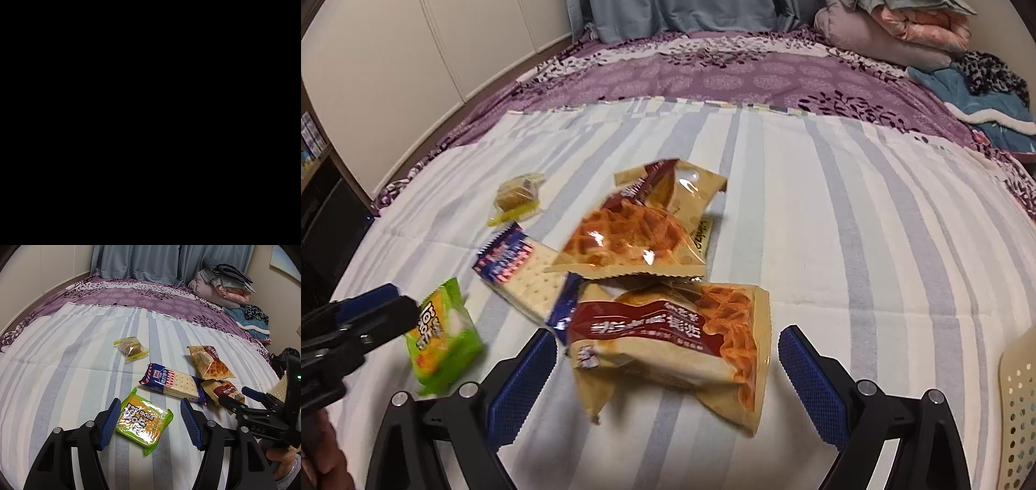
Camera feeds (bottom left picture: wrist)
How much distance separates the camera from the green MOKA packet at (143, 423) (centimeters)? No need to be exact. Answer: Depth: 14 cm.
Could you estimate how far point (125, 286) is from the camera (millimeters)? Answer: Looks like 805 mm.
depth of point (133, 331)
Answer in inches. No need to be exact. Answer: 12 in.
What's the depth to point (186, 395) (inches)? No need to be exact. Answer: Roughly 7 in.
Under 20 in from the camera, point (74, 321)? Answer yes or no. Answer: yes
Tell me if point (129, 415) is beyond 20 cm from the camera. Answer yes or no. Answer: no
